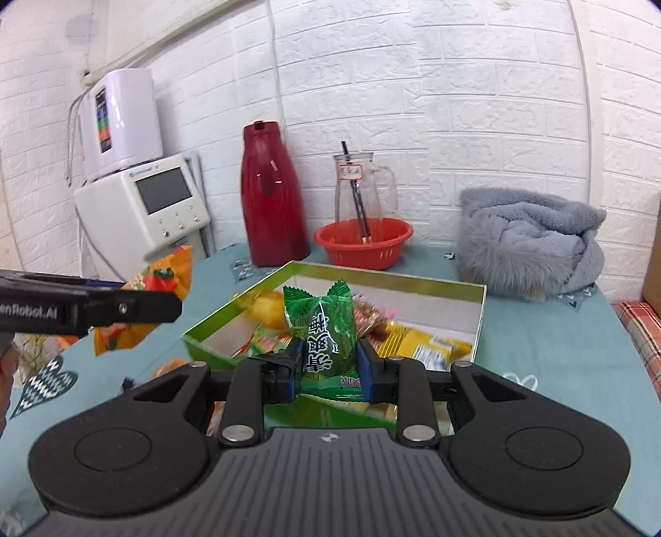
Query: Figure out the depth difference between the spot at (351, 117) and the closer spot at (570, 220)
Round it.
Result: 19 cm
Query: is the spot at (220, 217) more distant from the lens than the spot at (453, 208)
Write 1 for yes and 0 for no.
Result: 1
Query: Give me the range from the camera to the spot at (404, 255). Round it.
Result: 61 cm
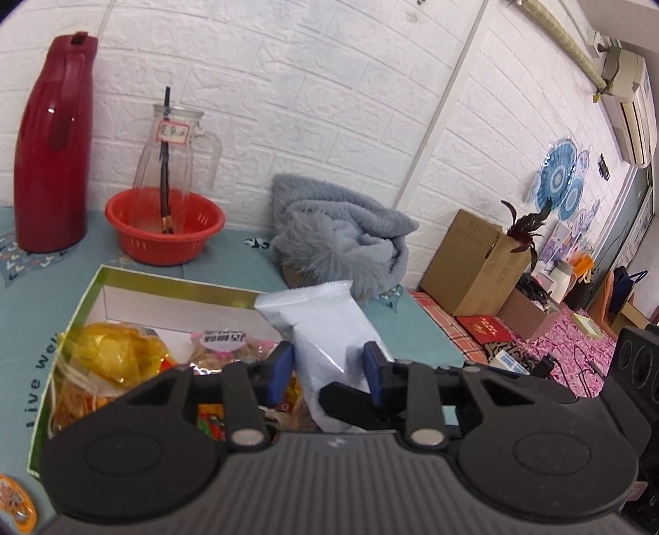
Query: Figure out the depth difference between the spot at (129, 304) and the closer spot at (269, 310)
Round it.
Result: 10 cm
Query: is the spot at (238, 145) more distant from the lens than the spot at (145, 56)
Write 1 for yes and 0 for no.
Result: 1
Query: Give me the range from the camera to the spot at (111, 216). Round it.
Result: 31 cm
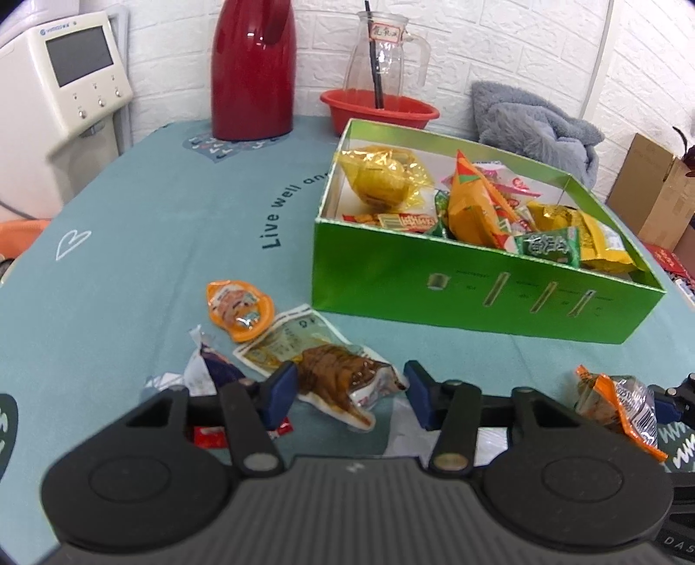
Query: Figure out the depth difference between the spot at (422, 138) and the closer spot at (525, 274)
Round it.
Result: 14 cm
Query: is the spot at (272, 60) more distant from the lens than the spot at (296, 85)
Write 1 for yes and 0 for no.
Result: 0
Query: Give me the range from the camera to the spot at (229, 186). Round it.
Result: 32 cm
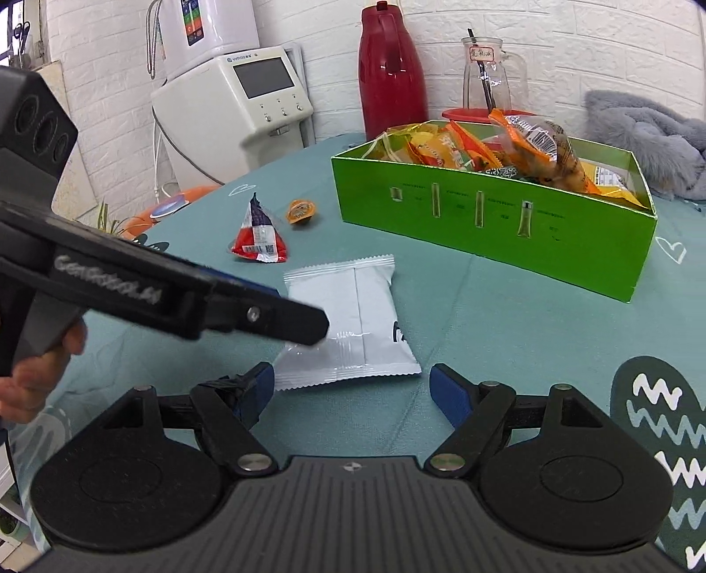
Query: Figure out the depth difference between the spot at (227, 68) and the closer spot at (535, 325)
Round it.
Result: 40 cm
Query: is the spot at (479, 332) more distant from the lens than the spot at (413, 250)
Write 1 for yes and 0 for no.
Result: 0
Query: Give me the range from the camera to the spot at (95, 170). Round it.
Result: 75 cm
